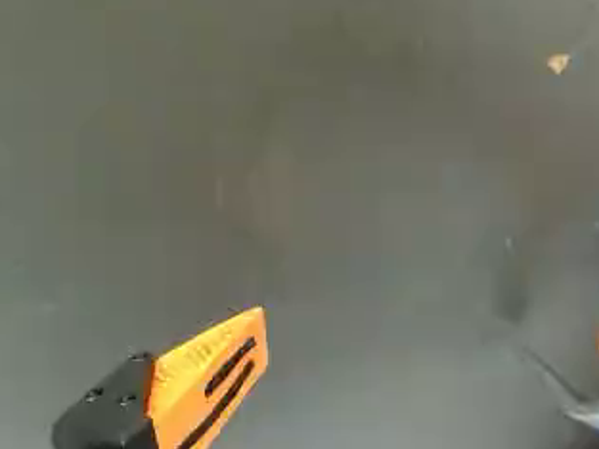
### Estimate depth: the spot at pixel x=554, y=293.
Roughly 179 mm from the viewpoint.

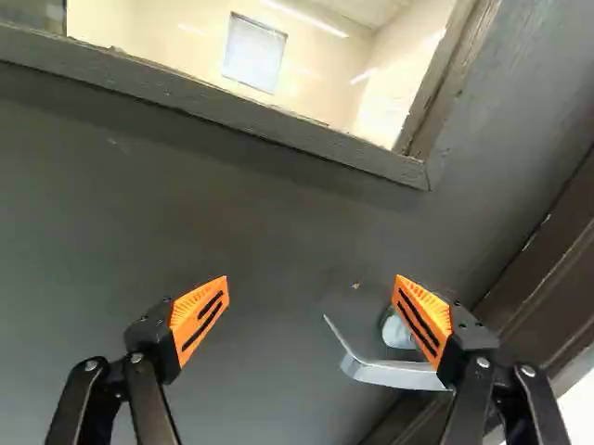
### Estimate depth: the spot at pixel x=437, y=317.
Roughly 129 mm from the viewpoint.

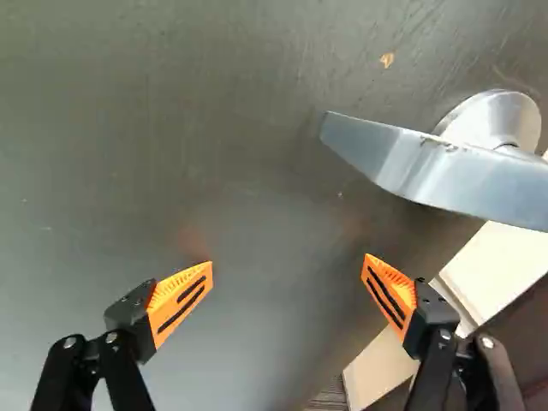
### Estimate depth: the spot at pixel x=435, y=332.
Roughly 104 mm from the viewpoint.

